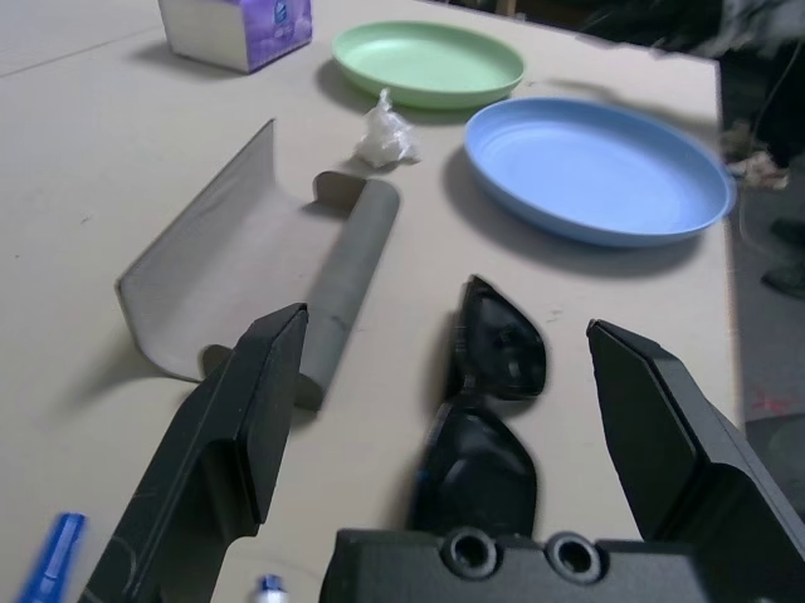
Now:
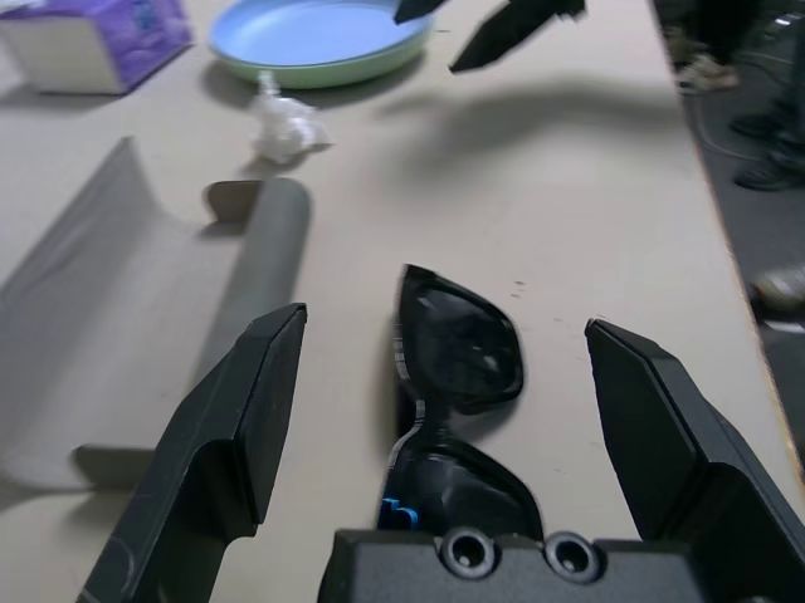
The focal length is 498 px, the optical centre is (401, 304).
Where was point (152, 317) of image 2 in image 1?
[258, 265]
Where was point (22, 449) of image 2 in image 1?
[158, 338]
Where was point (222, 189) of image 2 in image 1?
[332, 178]
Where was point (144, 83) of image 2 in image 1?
[265, 67]
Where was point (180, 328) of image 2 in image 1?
[280, 279]
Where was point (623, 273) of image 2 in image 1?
[641, 325]
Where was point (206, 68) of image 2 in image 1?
[322, 66]
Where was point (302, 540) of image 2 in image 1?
[356, 457]
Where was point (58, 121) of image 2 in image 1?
[190, 83]
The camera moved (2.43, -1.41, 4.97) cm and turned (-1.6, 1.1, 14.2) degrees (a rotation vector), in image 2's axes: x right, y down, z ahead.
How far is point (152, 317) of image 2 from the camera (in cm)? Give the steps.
Same point in image 1: (258, 265)
Lens distortion: small
Corrected for the turn = (258, 265) rotated by (1.6, -1.1, -14.2) degrees = (240, 289)
Shift in x = 240 - 152 = 88 px
Pixels from centre = 240 - 401 = -161 px
Depth = (focal length * move right - pixels from centre * move ahead) / shift = (498 * 2.43 - (-161) * 4.97) / 88 = (1210.14 - (-800.17)) / 88 = 2010.31 / 88 = 22.8 cm
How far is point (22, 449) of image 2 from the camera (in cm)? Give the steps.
Same point in image 1: (158, 338)
Lens distortion: small
Corrected for the turn = (158, 338) rotated by (1.6, -1.1, -14.2) degrees = (161, 385)
Shift in x = 161 - 22 = 139 px
Pixels from centre = 161 - 401 = -240 px
Depth = (focal length * move right - pixels from centre * move ahead) / shift = (498 * 2.43 - (-240) * 4.97) / 139 = (1210.14 - (-1192.8)) / 139 = 2402.94 / 139 = 17.3 cm
